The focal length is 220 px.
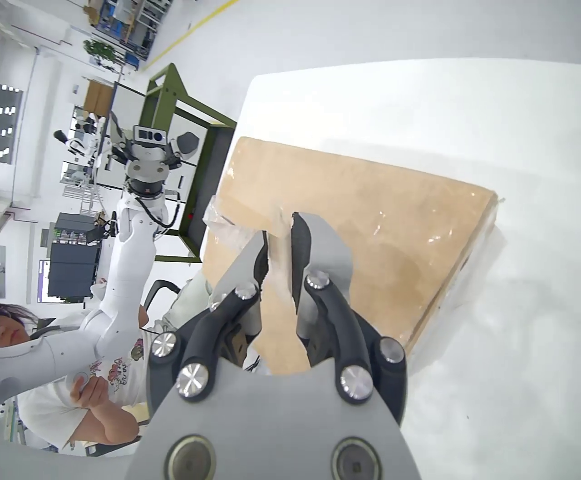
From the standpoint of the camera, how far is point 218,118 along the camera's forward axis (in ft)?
2.570

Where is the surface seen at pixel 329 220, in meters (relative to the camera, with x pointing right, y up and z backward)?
(0.045, 0.009, -0.198)

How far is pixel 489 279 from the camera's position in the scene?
228 mm

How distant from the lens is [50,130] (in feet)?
13.245

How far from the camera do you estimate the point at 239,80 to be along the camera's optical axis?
73.73 inches

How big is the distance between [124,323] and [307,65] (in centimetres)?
161.5

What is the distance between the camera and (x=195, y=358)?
6.0 centimetres

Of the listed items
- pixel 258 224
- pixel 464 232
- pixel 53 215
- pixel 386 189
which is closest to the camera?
pixel 464 232

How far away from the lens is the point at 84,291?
413.3 centimetres

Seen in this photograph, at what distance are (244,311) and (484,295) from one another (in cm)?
29.5

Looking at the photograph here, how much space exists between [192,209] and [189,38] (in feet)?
10.873

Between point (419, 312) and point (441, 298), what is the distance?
0.017 metres

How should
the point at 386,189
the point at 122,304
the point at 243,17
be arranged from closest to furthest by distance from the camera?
the point at 386,189
the point at 122,304
the point at 243,17

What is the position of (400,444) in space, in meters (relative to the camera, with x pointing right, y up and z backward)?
(0.027, -0.048, -0.044)

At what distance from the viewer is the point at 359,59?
1.082 meters

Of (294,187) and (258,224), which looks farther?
(258,224)

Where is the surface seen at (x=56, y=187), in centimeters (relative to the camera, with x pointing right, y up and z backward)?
(-470.9, 89.0, -430.6)

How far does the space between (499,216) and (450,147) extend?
0.102m

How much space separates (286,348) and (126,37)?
5.989 metres

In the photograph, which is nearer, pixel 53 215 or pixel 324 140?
pixel 324 140

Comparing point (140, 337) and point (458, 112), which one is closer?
point (458, 112)

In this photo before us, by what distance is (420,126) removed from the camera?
0.290 metres

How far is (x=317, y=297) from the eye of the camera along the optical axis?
80mm
